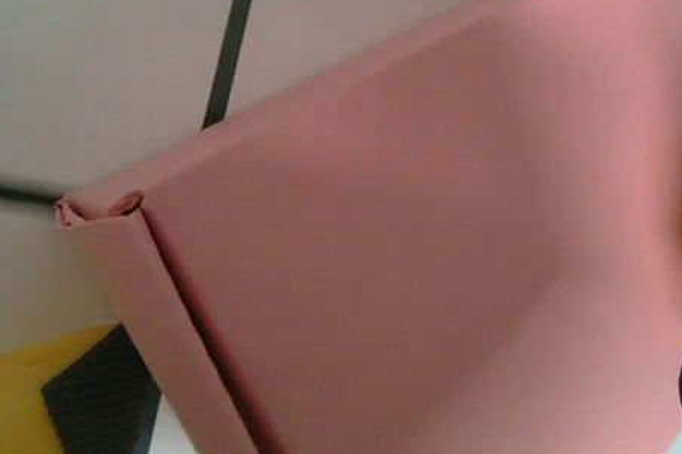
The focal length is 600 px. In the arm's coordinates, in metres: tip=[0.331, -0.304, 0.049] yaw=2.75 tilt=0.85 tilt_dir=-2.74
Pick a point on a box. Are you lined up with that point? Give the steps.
Box: at (441, 257)
Where the gripper would land if lowered vertically: (407, 353)
Offset right in the image ≈ 0.006 m
Offset up in the image ≈ 0.014 m
Image right, in the arm's axes = (cos(yaw), sin(yaw)) = (cos(2.75), sin(2.75)) = (-0.924, 0.382)
Image up, in the arm's axes = (-sin(yaw), cos(yaw)) = (-0.382, -0.924)
Move = offset right · image right + offset up · image up = 0.006 · (-0.924, 0.382) + 0.014 · (-0.382, -0.924) = (-0.011, -0.011) m
Goal = tip + move = (0.331, -0.304) + (-0.011, -0.011) = (0.320, -0.315) m
Length of the move = √((-0.011)² + (-0.011)²) = 0.016 m
Lined up (within 0.02 m)? 0.016 < 0.02, so yes
